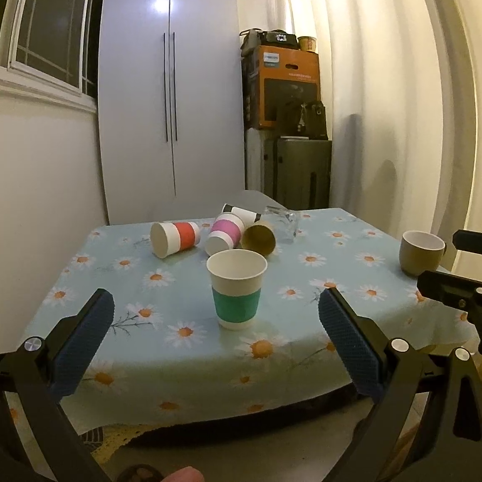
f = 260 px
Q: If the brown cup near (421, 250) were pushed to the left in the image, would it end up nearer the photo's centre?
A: Yes.
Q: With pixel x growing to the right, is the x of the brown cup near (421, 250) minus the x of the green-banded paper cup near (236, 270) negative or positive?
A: Positive.
